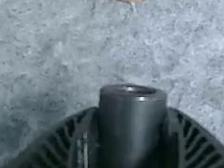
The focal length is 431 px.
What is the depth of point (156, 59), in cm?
21.4
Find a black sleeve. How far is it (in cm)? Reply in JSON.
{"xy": [125, 167], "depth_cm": 11.6}
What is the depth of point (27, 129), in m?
0.19
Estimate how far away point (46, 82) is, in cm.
20.2
